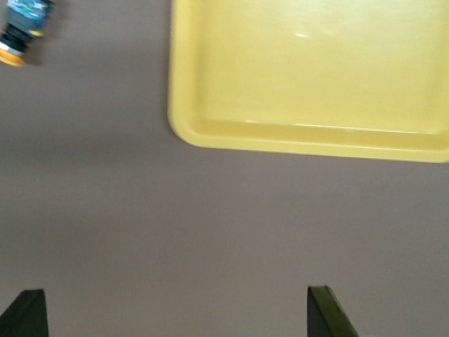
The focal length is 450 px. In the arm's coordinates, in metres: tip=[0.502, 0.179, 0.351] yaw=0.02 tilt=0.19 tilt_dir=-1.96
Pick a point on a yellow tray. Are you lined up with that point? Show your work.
Yellow tray: at (339, 16)
Spot straight below the gripper: (217, 97)
Gap right in the image ≈ 0.130 m
Gap up in the image ≈ 0.088 m
Image right, in the arm's axes = (cos(yaw), sin(yaw)) = (cos(0.02), sin(0.02)) = (1.000, 0.020)
Image up, in the arm's axes = (-sin(yaw), cos(yaw)) = (-0.020, 1.000)
Move = gap right * image right + gap up * image up = 0.130 * (1.000, 0.020) + 0.088 * (-0.020, 1.000) = (0.128, 0.091) m
Target = tip + move = (0.502, 0.179) + (0.128, 0.091) = (0.630, 0.270) m
Distance to move = sqrt(0.128^2 + 0.091^2) = 0.157 m
Lined up (within 0.02 m)? 0.157 >= 0.02, so no
